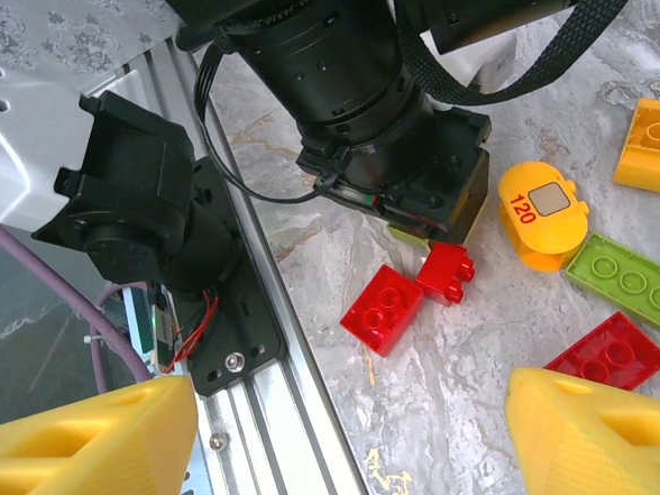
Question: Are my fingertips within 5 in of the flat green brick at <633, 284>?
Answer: no

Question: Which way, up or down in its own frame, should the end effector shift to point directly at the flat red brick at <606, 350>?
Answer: down

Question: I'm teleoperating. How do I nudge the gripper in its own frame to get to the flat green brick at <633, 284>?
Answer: right 6.3 in, down 2.4 in, forward 5.3 in

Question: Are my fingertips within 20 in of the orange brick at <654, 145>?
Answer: yes

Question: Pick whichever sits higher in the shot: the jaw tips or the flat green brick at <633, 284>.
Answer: the flat green brick at <633, 284>

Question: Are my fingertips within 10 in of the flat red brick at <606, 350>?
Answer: yes

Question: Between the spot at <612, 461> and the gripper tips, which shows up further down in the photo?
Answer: the spot at <612, 461>

